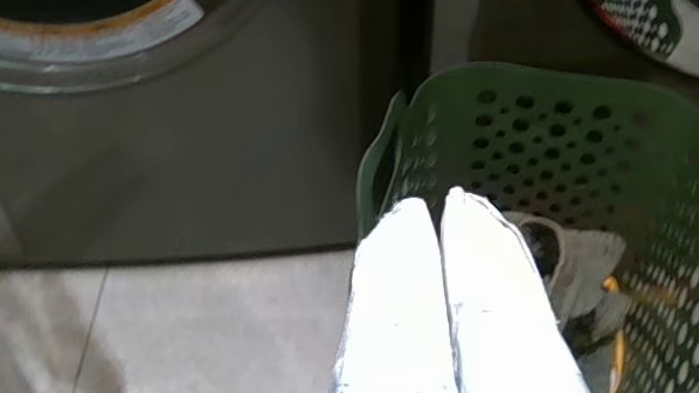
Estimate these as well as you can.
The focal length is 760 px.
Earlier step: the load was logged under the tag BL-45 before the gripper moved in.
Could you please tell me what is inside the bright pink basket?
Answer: The basket is actually dark green, and it holds some light-coloured items that look like fabric or shoes.
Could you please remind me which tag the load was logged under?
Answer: BL-45
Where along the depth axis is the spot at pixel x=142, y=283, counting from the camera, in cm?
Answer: Maybe 97.6 cm.
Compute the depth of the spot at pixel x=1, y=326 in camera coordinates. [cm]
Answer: Roughly 93.3 cm.
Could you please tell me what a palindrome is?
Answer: A palindrome is a word or phrase that reads the same forwards and backwards.
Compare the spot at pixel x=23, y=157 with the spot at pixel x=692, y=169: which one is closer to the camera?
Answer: That's the spot at pixel x=692, y=169.
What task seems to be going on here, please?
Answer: Probably handling laundry
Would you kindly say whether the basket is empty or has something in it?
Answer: The basket has some items in it.
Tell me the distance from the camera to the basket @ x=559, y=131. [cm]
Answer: Close to 81.6 cm.
